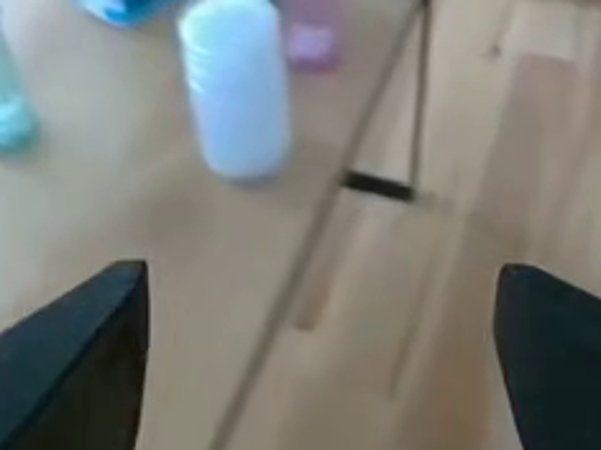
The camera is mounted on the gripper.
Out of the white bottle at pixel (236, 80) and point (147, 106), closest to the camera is the white bottle at pixel (236, 80).
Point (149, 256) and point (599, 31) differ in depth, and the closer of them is point (149, 256).
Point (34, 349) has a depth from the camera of eight centimetres.
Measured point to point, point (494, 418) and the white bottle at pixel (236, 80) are twenty-two centimetres apart.
